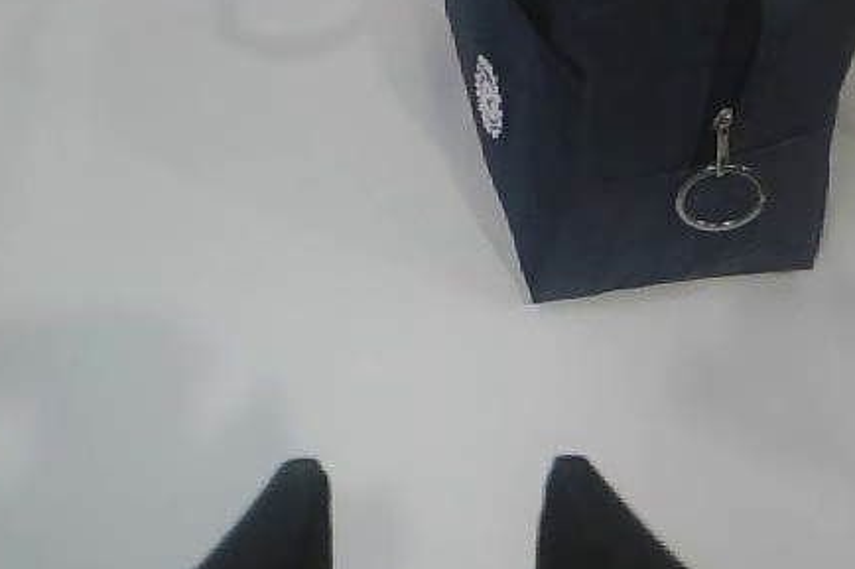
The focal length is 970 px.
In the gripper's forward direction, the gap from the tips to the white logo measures 32.0 centimeters.
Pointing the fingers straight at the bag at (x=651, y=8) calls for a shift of 7.4 centimeters right and 4.1 centimeters up.
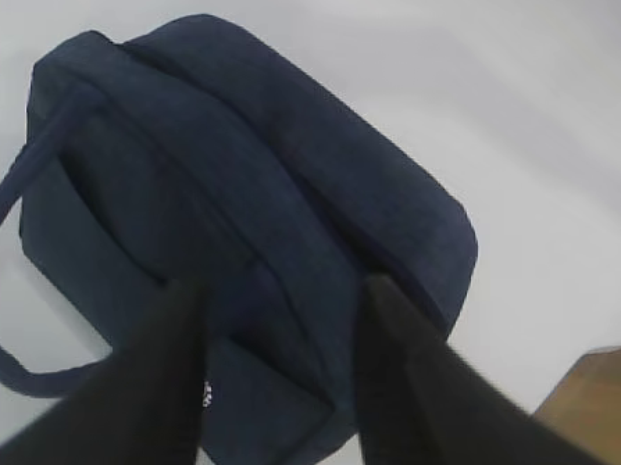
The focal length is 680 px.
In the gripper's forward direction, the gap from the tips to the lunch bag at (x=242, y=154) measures 16.8 centimeters.
